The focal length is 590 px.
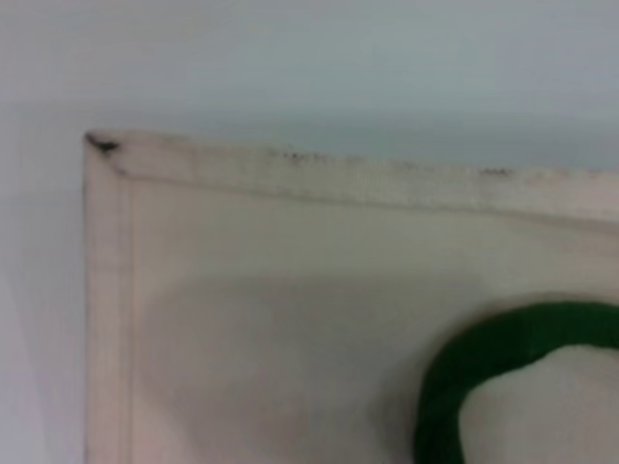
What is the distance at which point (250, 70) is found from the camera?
0.614ft

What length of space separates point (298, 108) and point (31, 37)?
0.088 metres

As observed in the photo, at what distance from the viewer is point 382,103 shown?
18.6cm

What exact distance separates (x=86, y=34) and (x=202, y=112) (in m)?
0.044

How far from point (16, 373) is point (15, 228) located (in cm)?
4.9

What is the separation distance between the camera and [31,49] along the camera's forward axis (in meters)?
0.190

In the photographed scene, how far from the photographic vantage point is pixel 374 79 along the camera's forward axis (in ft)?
0.610

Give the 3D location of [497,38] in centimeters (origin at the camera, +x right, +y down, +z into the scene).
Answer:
(6.0, -6.1, 18.4)

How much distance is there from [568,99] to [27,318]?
18.8cm

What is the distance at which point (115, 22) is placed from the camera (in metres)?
0.188

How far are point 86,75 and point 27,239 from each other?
0.187ft

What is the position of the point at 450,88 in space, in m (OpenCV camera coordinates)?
(0.046, -0.046, 0.185)

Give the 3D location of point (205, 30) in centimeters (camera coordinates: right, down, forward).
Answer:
(-3.1, -6.5, 18.7)

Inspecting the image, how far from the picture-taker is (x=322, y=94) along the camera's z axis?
0.613 ft

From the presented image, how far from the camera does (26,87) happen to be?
0.192 metres

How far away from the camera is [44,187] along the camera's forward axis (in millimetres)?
195

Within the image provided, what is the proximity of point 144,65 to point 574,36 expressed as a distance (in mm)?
134

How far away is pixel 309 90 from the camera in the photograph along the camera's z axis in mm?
187
